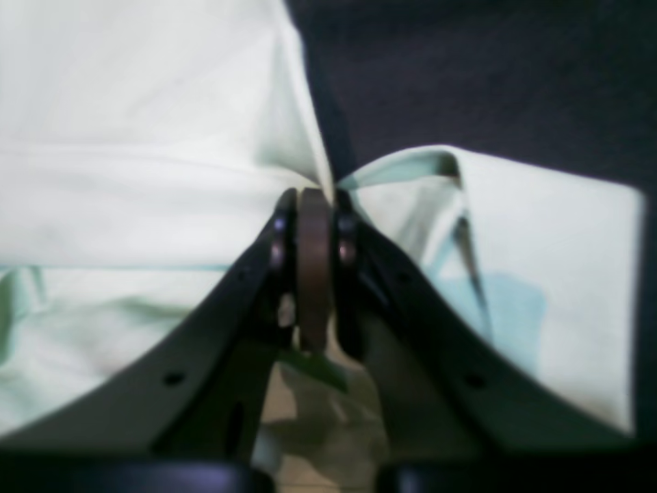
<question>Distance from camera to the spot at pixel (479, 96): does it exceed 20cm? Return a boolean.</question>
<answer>False</answer>
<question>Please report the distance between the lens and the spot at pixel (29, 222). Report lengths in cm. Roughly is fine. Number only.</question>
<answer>15</answer>
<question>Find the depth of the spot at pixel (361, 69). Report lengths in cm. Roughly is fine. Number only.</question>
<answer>14</answer>
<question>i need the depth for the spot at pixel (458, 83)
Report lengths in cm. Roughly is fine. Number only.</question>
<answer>13</answer>
